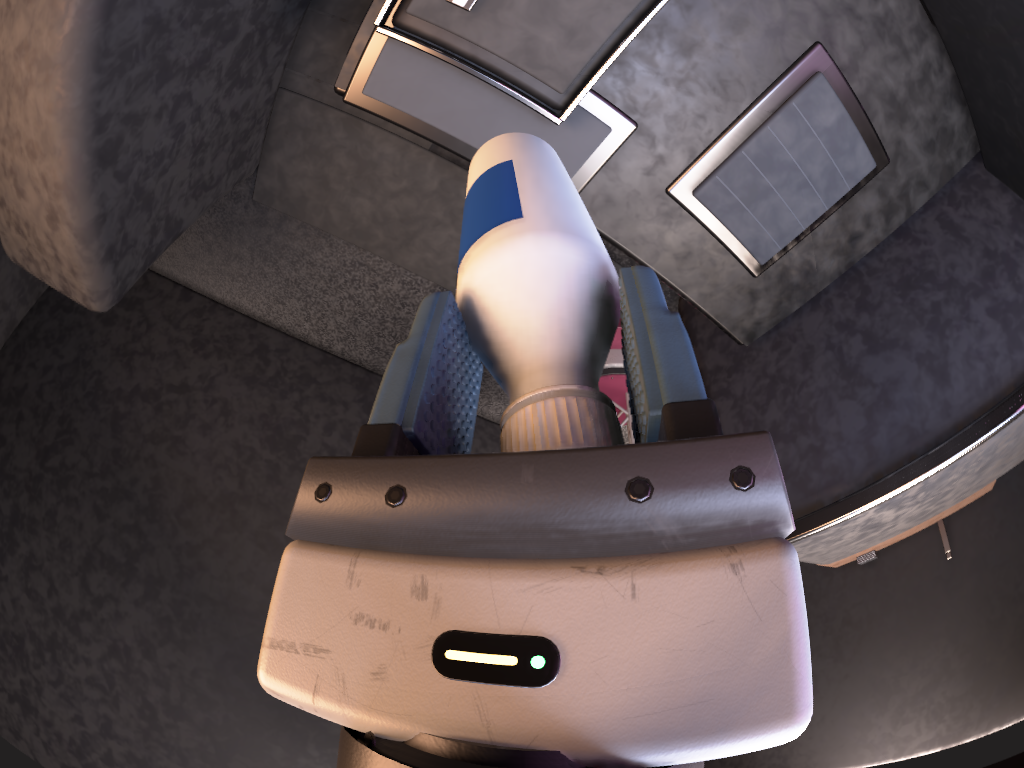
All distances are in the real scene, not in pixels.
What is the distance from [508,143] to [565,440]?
17.8 centimetres

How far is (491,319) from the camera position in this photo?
0.12 m

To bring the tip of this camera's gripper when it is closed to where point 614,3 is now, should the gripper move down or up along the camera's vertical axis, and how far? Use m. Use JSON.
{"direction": "up", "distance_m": 0.438}

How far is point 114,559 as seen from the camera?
0.70m

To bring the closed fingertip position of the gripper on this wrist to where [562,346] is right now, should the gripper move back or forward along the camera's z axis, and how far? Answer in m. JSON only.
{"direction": "back", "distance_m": 0.023}

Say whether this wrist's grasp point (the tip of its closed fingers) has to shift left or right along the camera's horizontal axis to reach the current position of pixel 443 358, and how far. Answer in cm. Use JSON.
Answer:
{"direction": "left", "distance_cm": 2.9}

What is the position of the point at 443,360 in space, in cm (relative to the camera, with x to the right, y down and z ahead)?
(-1.9, -0.7, 11.0)

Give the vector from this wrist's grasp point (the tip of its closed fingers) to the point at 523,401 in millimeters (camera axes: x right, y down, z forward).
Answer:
(-8, 24, -32)

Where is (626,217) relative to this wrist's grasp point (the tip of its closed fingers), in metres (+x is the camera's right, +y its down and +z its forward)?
(0.177, -0.253, 0.465)

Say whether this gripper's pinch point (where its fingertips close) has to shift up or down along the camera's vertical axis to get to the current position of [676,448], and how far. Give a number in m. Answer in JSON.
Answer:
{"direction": "down", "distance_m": 0.031}

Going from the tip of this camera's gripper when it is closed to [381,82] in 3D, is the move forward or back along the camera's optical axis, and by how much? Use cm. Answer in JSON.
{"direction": "forward", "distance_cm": 29.4}

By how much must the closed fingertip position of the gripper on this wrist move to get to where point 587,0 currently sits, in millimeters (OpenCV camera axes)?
(80, -440, 183)

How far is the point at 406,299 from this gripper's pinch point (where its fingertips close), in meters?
1.29

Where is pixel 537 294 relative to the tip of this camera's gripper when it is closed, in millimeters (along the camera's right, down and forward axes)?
(-3, -5, -19)

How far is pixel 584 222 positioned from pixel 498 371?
2.56 inches

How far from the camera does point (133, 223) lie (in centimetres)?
45.7

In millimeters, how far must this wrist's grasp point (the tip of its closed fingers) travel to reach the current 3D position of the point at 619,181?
533

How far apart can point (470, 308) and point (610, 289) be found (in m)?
0.04

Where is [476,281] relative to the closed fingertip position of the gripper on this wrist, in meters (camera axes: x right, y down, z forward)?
(-0.021, -0.012, -0.008)

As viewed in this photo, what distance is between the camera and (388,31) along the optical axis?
0.34 m
